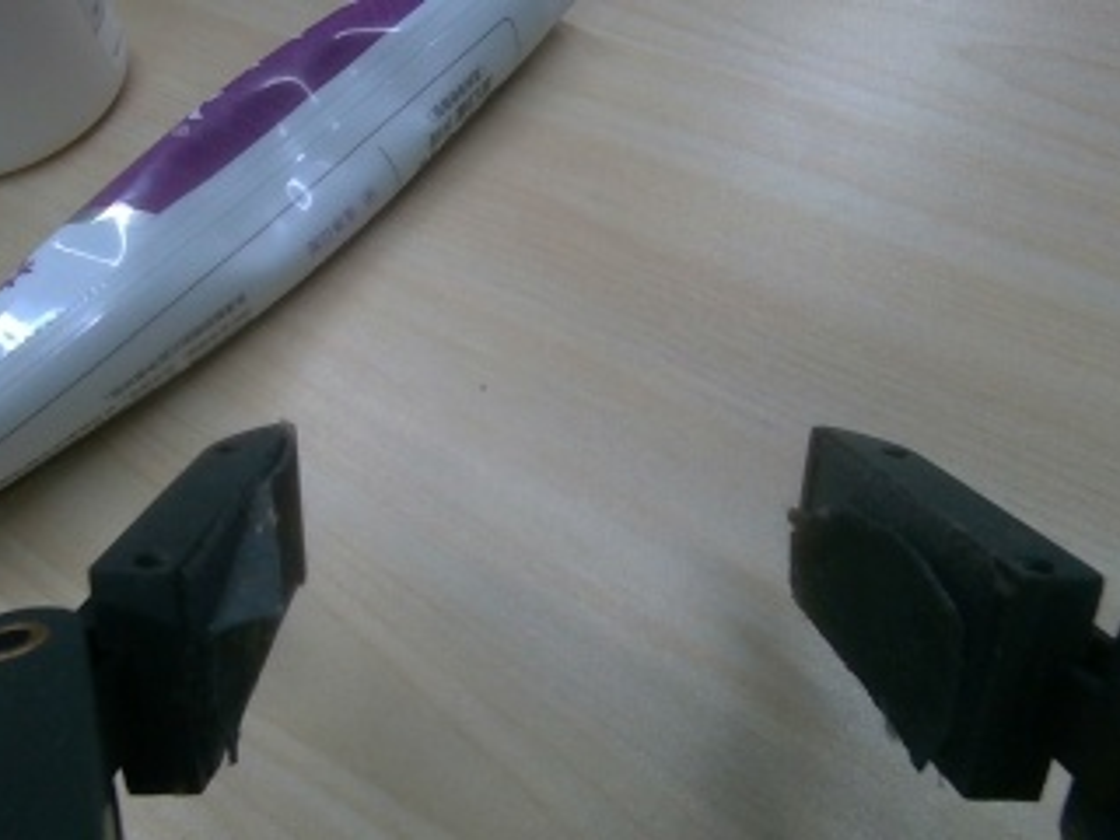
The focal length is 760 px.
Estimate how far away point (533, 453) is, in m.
0.137
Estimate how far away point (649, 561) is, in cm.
12.5
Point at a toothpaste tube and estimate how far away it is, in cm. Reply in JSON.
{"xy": [274, 169], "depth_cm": 14.6}
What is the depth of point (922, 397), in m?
0.134
